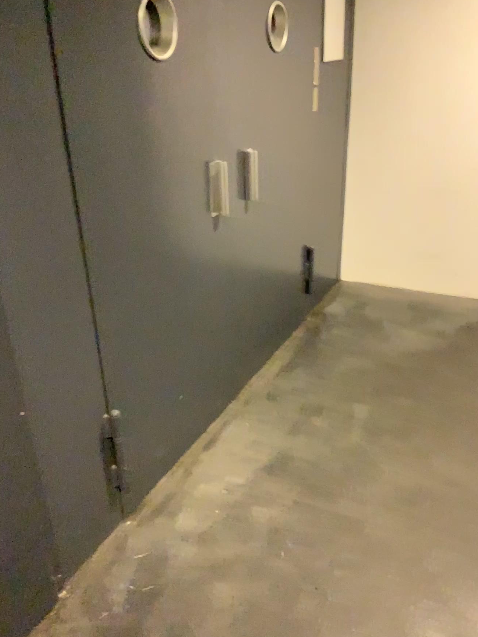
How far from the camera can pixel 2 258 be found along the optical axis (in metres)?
1.37

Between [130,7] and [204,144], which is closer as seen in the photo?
[130,7]

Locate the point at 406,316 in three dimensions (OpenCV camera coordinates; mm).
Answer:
(984, -14, 3438)

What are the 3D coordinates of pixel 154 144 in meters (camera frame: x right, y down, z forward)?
(-0.27, -0.56, 1.85)

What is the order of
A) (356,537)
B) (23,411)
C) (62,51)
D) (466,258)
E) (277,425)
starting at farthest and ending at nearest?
(466,258) → (277,425) → (356,537) → (23,411) → (62,51)

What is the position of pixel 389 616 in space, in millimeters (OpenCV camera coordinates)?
(429, 848, 1676)

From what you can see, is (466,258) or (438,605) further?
(466,258)

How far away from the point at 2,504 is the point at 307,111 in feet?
7.76

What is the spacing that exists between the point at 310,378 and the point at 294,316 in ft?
1.98

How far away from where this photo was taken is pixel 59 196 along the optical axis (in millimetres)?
1508

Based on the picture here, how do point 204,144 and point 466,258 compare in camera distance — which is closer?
point 204,144

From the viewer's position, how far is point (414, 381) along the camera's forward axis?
2.78 meters

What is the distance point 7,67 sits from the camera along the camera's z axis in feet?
4.22

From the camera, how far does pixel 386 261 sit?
3.80 meters

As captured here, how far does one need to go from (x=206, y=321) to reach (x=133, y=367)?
513 millimetres

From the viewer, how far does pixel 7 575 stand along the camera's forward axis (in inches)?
61.2

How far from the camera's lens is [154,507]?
208 centimetres

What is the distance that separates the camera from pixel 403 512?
79.8 inches

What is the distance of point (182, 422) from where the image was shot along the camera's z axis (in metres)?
2.36

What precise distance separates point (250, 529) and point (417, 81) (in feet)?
8.56

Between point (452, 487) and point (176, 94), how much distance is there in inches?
66.0

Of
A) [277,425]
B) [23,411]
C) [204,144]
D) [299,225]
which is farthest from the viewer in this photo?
[299,225]

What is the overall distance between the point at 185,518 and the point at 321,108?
2303 millimetres
